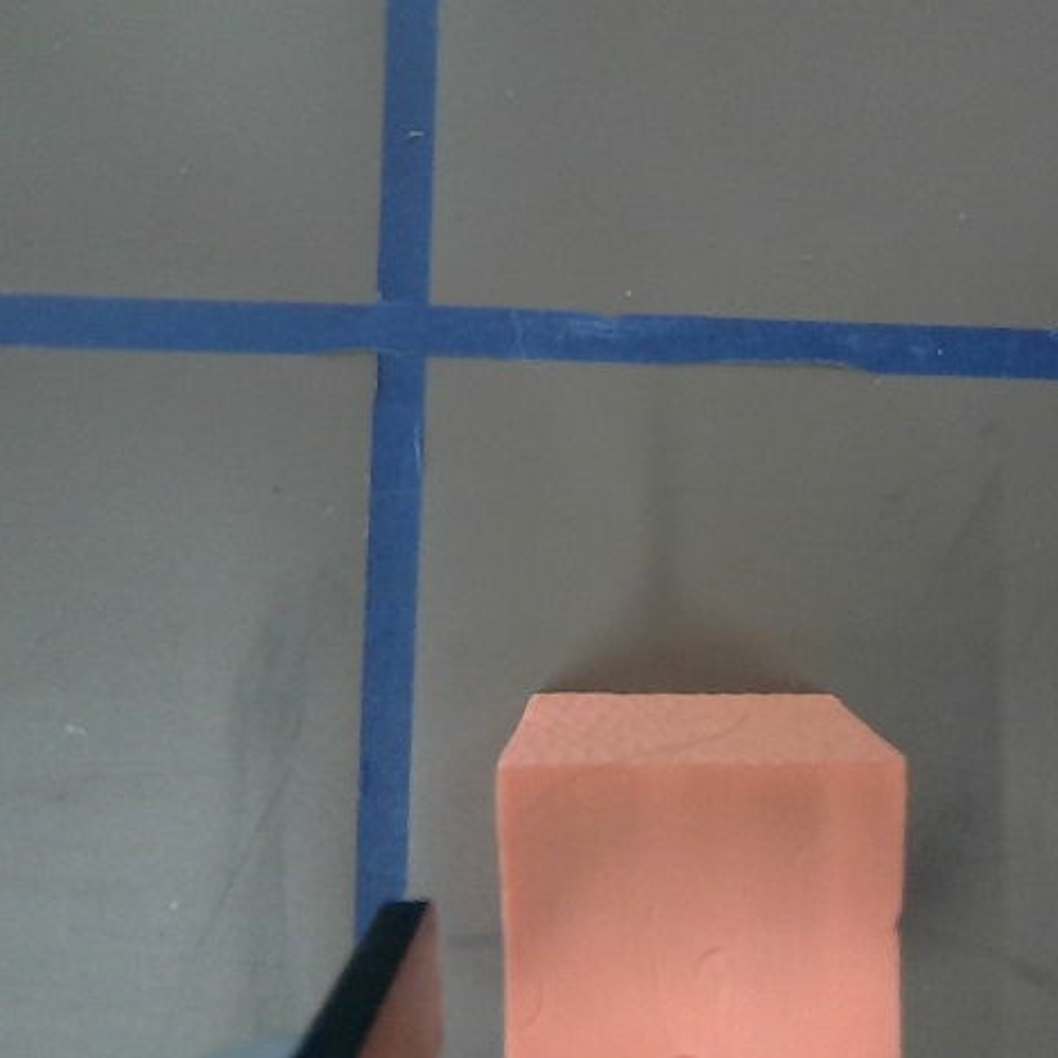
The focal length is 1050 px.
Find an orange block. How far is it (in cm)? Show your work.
Position in the image: (704, 844)
Edge pixels: (503, 887), (900, 887)
Apparent size = 900 − 503 = 397 px
Physical size ≈ 5.6 cm
Distance = focal length × physical size ÷ apparent size = 1050 × 5.6 ÷ 397 = 14.8 cm
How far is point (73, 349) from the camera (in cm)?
20.1
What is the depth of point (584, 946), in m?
0.146
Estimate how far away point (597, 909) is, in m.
0.146
